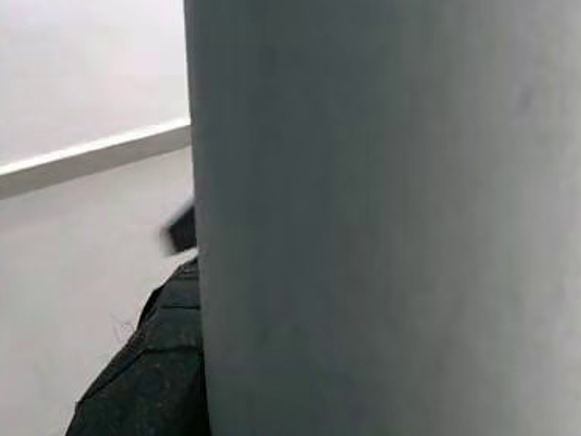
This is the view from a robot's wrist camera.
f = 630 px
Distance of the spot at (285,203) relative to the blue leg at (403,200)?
10 millimetres
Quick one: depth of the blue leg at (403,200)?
51 millimetres
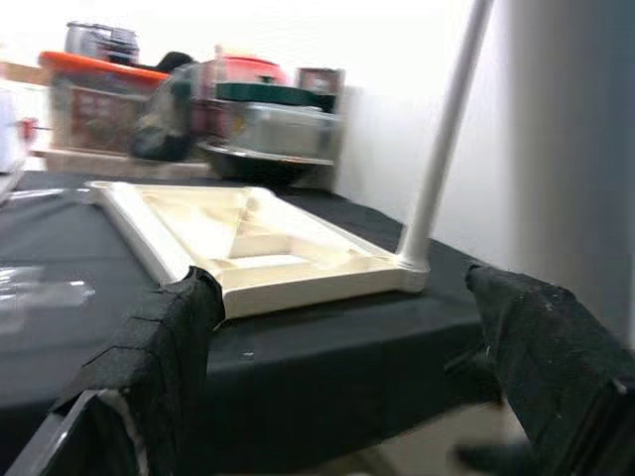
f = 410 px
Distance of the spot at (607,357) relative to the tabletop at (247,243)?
630 millimetres
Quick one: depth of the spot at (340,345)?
467 millimetres
